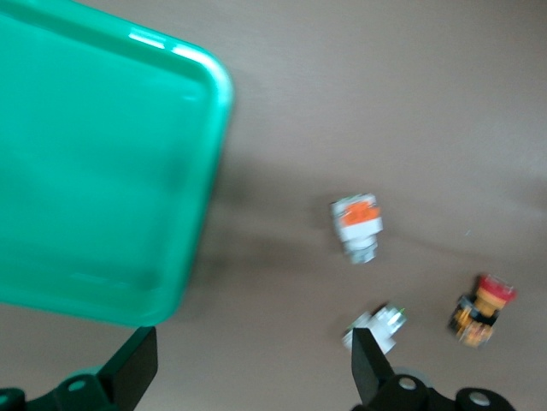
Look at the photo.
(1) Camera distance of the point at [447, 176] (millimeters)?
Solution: 344 millimeters.
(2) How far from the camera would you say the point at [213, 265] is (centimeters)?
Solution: 34.4 centimeters.
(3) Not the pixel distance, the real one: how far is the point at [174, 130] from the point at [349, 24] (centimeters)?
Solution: 18.4 centimeters.
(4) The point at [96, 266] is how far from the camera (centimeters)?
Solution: 33.1 centimeters.
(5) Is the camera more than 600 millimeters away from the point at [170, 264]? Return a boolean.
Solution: False
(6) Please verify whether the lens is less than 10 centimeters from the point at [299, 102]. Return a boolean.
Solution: False
